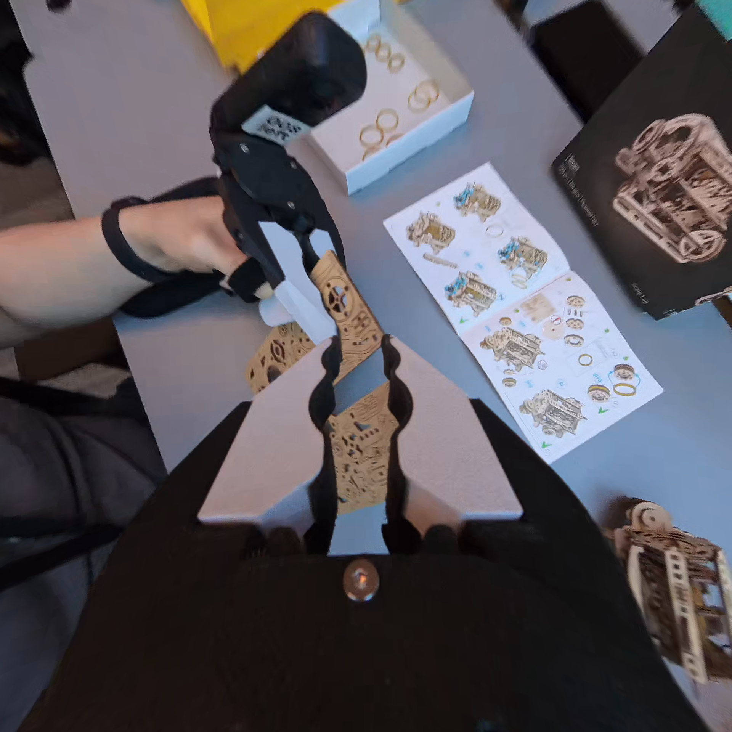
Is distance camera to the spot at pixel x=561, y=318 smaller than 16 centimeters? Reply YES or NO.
NO
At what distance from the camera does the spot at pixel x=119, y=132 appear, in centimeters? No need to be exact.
About 38 centimeters.
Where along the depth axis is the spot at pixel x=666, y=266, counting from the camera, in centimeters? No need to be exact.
I'd say 28 centimeters.
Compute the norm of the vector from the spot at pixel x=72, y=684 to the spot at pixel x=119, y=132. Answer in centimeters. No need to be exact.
Roughly 55 centimeters.
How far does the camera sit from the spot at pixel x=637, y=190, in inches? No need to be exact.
It's about 11 inches away.
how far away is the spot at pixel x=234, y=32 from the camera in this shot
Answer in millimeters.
About 332 millimeters.
